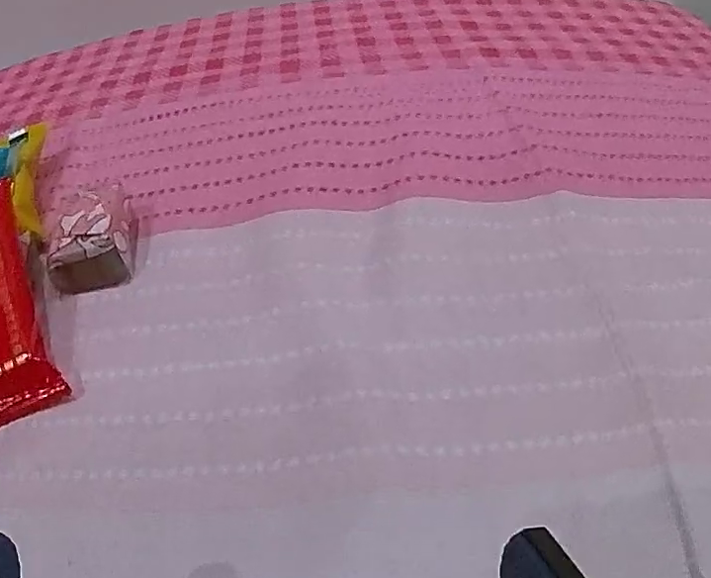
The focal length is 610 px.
Q1. From where this photo was taken, how far away is pixel (462, 264)?
A1. 231 mm or so.

Q2. Is pixel (564, 133) farther from the camera than pixel (559, 475), or is it the other way around?
A2. The more distant is pixel (564, 133).

Q3. please estimate depth for pixel (315, 86)
A3. Roughly 347 mm from the viewpoint.

Q4. From this vantage point, how far off is pixel (680, 66)?
A4. Somewhere near 363 mm.

Q5. How far does the camera sit from pixel (417, 560)?
A5. Its depth is about 152 mm.

Q6. From where this photo was taken, how far away is pixel (135, 213)?
A6. 272 mm or so.

Q7. Determine the distance from pixel (559, 475) to pixel (315, 86).
A7. Approximately 262 mm.

